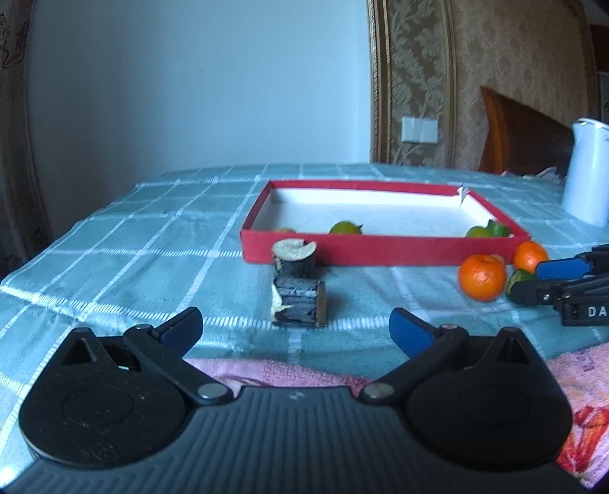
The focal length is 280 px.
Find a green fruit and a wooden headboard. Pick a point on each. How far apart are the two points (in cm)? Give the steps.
Green fruit: pixel (343, 227), depth ≈ 26.6 cm
Wooden headboard: pixel (525, 143), depth ≈ 105.4 cm
Offset in the image plane ≈ 126.6 cm
Depth offset = 105.4 - 26.6 = 78.8 cm
Distance = √(offset in the image plane² + depth offset²) = √(126.6² + 78.8²) = 149.1 cm
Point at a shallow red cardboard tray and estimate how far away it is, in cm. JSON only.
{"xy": [305, 206], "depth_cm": 40.6}
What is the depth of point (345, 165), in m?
0.72
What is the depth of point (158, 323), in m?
0.19
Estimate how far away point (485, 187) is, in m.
0.55
